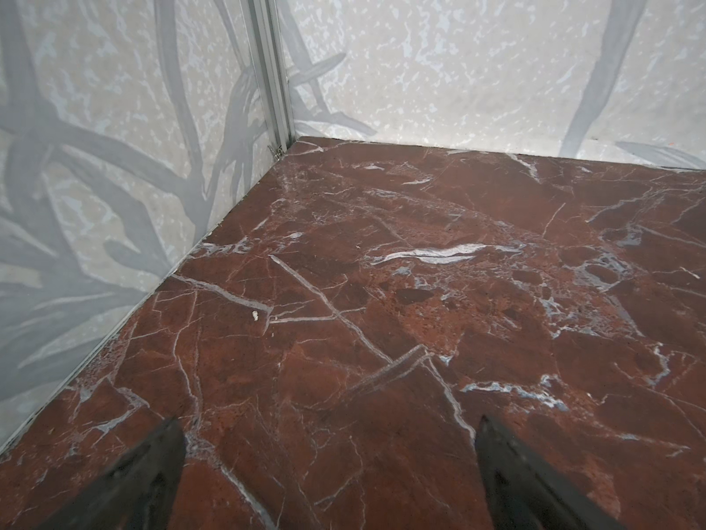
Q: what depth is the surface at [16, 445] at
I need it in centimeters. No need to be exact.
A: Roughly 16 centimeters from the viewpoint.
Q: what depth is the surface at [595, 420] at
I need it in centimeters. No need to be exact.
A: Roughly 17 centimeters from the viewpoint.
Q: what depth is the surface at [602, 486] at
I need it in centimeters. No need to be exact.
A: Roughly 15 centimeters from the viewpoint.
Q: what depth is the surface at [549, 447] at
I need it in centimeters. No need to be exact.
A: Roughly 16 centimeters from the viewpoint.
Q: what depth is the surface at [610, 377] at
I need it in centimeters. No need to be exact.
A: Roughly 19 centimeters from the viewpoint.
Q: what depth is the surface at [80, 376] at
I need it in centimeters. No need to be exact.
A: Roughly 19 centimeters from the viewpoint.
